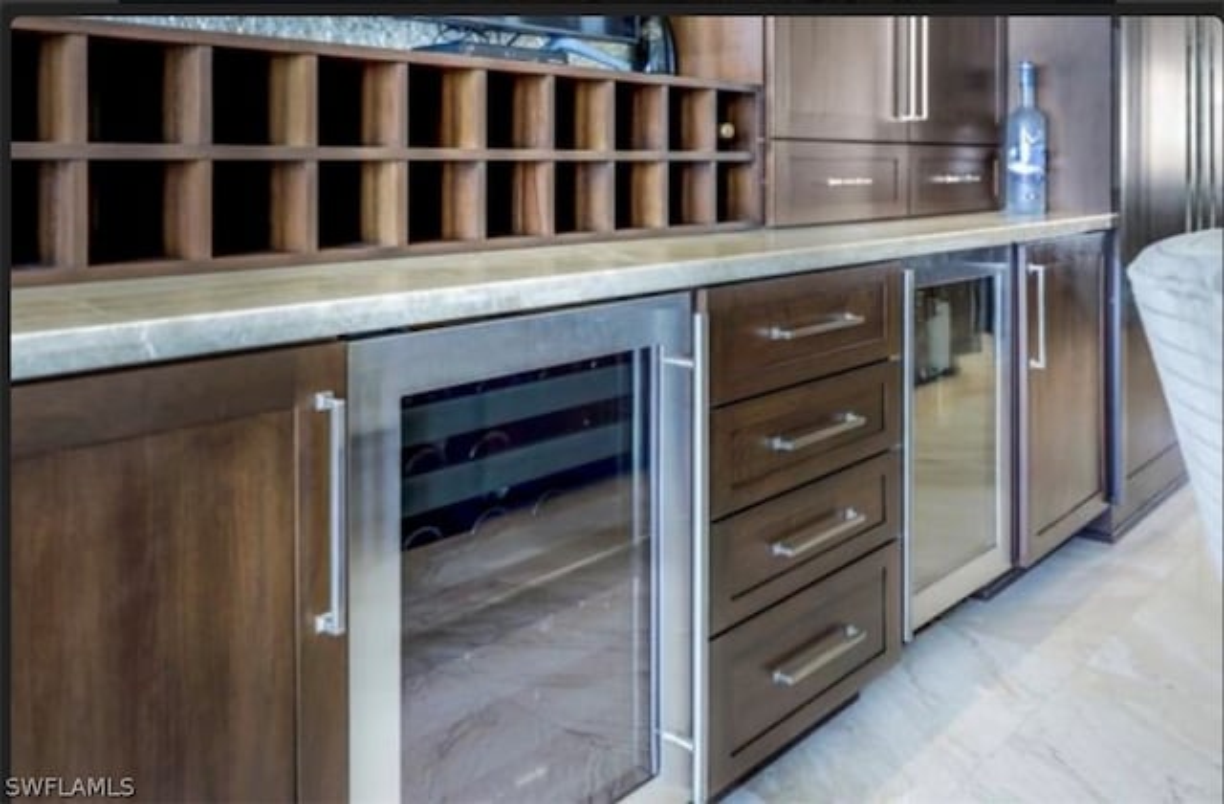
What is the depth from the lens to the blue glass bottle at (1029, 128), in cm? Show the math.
Edges: (1025, 60), (1025, 215)
Physical size parallel to the image plane ≈ 36.4 cm
Size in pixels = 215 − 60 = 155 px
Focal length ≈ 1170 px
Distance from the camera = focal length × physical size / size in pixels = 1170 × 36.4 / 155 = 274.8 cm
